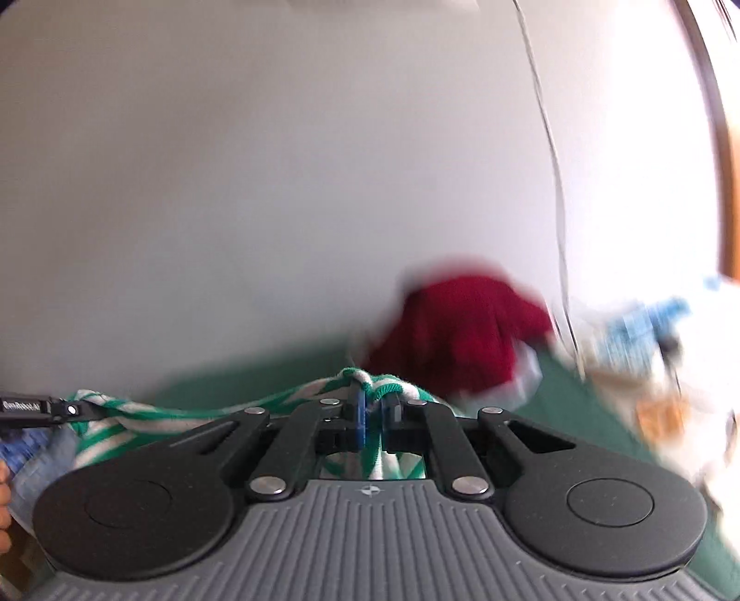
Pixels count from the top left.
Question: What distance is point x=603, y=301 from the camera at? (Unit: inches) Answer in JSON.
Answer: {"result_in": 26.4}

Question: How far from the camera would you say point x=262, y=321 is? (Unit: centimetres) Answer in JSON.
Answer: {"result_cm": 65.0}

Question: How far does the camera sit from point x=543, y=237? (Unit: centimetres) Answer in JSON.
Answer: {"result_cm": 61.8}

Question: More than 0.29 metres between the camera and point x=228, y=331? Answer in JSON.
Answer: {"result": true}

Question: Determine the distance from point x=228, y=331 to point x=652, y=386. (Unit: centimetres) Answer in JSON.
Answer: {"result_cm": 79.7}

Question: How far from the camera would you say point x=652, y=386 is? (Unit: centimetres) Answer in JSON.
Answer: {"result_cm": 42.7}

